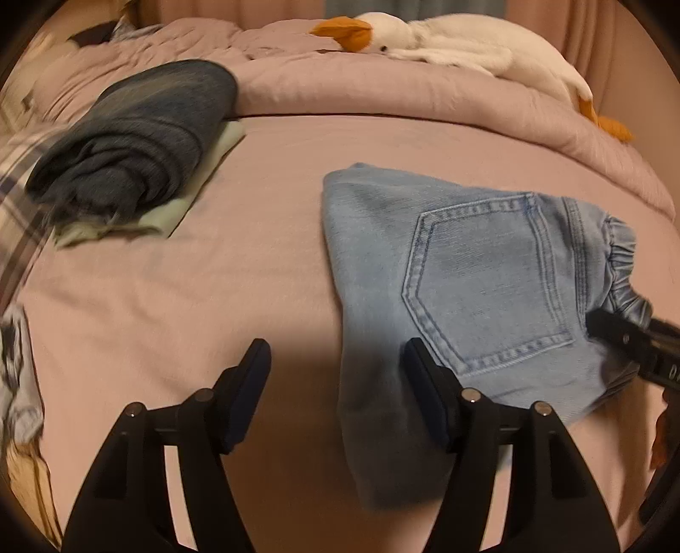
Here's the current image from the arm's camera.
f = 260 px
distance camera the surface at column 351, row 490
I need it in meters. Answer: 0.090 m
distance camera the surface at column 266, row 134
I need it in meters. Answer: 0.267 m
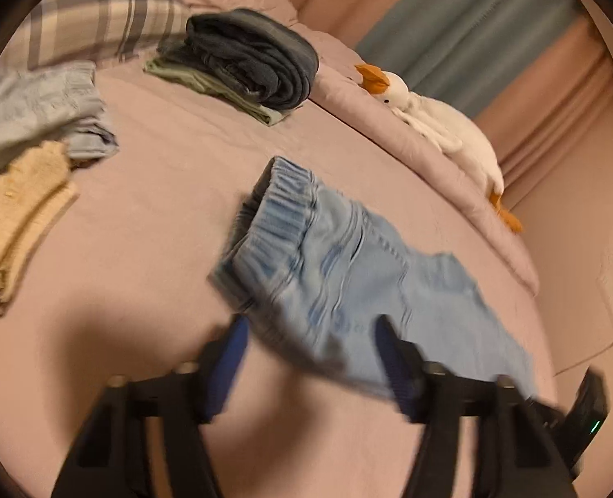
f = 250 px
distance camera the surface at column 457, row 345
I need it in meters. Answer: 0.239 m
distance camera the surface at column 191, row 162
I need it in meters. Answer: 0.193 m
